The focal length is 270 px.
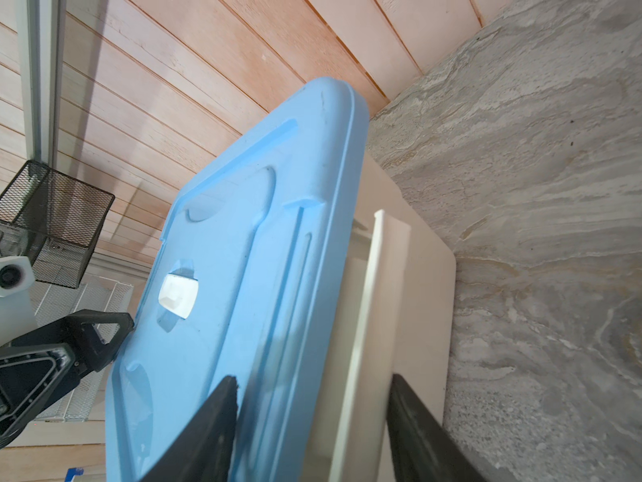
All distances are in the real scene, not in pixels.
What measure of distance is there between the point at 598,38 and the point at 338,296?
291mm

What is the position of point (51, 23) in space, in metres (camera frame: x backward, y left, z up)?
(-0.278, 0.295, 0.223)

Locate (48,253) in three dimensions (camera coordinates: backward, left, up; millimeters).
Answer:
(-651, 690, -29)

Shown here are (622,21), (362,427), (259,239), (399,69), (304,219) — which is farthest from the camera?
(399,69)

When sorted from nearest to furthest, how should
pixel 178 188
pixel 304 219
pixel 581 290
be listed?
pixel 304 219 < pixel 581 290 < pixel 178 188

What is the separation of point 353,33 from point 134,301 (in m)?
0.893

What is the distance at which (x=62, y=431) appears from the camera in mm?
685

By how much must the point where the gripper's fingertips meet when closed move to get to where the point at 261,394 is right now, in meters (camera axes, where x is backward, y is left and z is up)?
(0.005, 0.016, 0.001)

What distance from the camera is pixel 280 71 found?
0.354m

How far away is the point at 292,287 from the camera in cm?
9.7

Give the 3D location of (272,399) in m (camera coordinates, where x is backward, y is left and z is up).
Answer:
(-0.086, 0.016, -0.047)

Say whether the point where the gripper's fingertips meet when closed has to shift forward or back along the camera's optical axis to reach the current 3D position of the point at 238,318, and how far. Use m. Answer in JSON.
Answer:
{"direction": "forward", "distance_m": 0.027}

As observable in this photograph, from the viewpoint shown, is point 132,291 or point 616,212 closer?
point 616,212

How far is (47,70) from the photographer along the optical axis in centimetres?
31.9

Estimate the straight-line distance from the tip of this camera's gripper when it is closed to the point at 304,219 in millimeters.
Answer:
58

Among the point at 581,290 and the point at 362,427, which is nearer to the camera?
the point at 362,427

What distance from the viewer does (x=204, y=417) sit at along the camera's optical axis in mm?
73

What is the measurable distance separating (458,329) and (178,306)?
21.4 centimetres

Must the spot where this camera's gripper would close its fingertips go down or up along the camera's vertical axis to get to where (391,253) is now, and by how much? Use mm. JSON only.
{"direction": "up", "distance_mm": 45}

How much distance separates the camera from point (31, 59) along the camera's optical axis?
30.6cm

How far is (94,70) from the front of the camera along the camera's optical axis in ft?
1.187

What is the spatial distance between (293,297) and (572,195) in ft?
0.710

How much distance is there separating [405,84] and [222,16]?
0.780 ft

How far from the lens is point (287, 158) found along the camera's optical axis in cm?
13.9

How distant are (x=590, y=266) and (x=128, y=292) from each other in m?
0.947

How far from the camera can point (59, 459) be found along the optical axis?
667mm

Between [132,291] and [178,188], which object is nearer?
[178,188]
